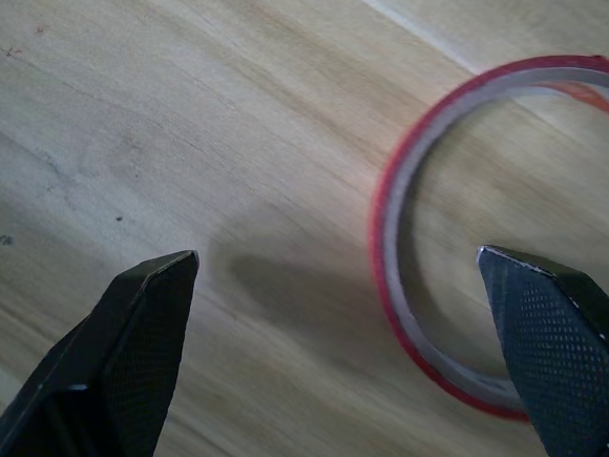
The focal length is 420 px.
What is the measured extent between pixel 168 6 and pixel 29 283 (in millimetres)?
86

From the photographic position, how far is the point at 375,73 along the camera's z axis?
108 millimetres

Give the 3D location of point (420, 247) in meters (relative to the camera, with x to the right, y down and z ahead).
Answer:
(0.030, 0.005, 0.109)

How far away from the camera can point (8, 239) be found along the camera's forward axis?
0.115 m

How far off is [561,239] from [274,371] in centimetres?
8.4

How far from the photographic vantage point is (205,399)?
0.115m

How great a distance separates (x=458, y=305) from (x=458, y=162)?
38mm

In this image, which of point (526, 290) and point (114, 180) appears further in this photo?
point (114, 180)

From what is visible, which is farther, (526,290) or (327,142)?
(327,142)

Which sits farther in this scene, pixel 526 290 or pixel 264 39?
pixel 264 39

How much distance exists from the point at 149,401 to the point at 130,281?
0.070 feet

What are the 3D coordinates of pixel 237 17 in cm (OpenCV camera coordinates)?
(-1.8, -5.6, 10.8)

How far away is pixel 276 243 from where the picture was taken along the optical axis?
0.111 meters

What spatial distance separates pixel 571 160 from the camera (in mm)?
107

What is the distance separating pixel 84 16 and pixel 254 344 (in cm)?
10.0

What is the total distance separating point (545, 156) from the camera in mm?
107

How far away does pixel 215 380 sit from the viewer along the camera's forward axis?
11.4 centimetres

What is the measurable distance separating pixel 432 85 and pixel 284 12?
0.043 metres

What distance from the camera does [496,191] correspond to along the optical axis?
108 millimetres

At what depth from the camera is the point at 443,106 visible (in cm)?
10.7

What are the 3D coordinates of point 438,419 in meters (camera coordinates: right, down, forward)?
(0.036, 0.052, 0.112)
